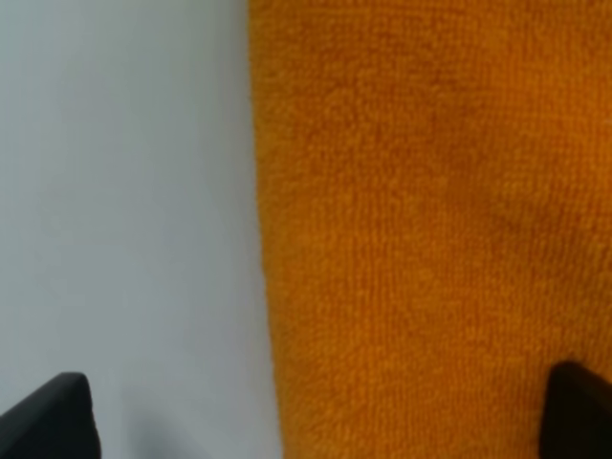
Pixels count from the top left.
[request] What distance separates the table at <124, 144> from the camera? Give it in centimetres.
[reply] 12.7
[request] So how much further back is the point at <119, 345> than the point at <339, 98>, then? Give it in centimetres.
[reply] 3.6
[request] What distance separates the point at <360, 309> from the camera? Give it in centimetres.
[reply] 11.4
[request] Can you tell how far the point at <277, 234> is from the camera? Give it in centimetres.
[reply] 11.4
[request] Say the depth of the point at <528, 389>. Give it in centimetres.
[reply] 11.6
